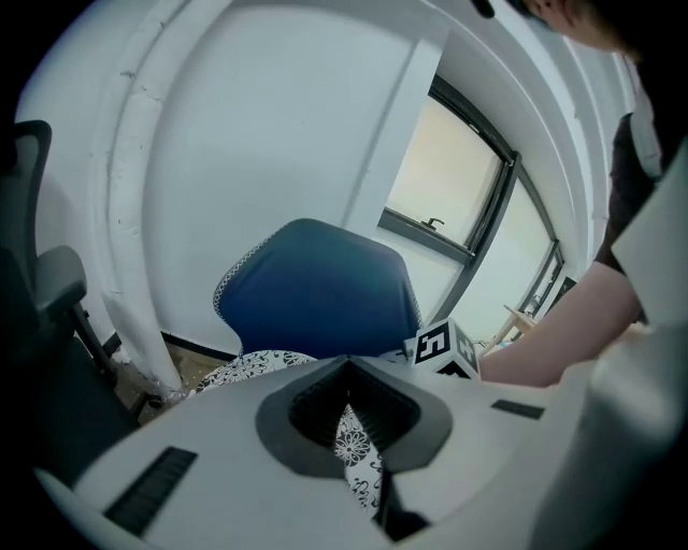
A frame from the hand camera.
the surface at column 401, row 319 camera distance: 14 inches
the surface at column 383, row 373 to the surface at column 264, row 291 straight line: 12 inches
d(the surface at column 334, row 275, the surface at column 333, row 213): 9 inches
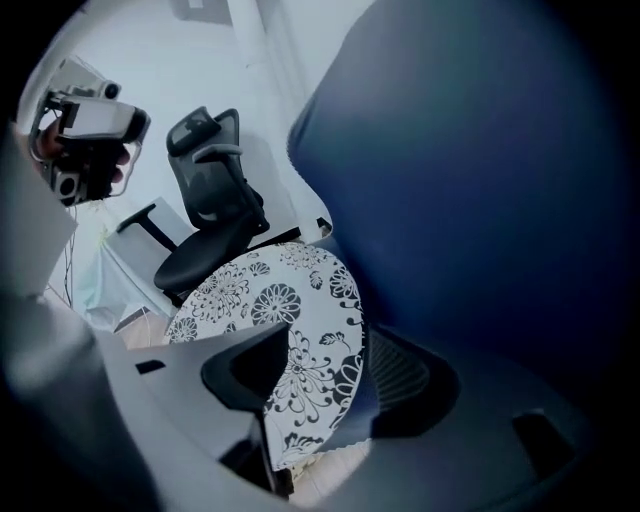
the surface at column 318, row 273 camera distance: 10 inches
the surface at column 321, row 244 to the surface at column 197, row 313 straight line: 13 inches
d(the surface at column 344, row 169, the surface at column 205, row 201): 36 inches
